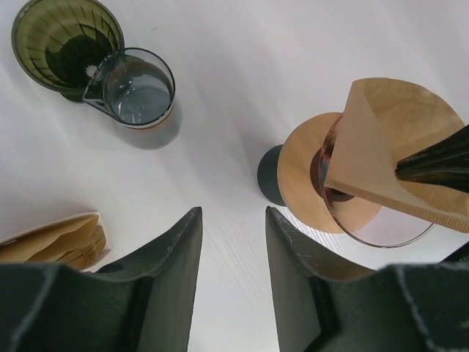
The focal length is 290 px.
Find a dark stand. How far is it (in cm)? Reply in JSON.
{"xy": [267, 182], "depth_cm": 38.7}
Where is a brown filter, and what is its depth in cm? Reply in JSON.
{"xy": [393, 119], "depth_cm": 21.4}
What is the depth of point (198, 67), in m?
0.397
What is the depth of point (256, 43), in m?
0.414
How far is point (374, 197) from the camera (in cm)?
17.2
